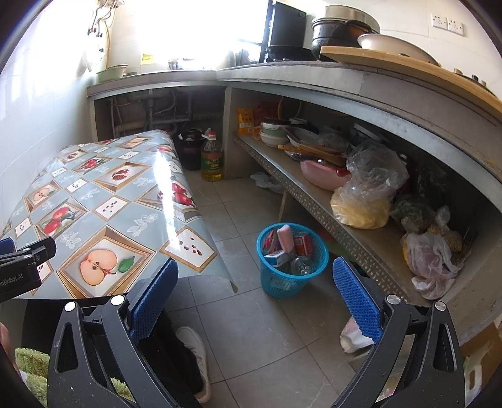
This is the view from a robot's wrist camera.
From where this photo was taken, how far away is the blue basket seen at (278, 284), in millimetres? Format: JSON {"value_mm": 605}
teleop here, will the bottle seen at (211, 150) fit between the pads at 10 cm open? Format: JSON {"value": false}
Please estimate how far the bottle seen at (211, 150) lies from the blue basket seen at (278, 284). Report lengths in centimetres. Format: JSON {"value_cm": 96.2}
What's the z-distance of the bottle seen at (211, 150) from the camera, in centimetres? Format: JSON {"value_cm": 122.9}
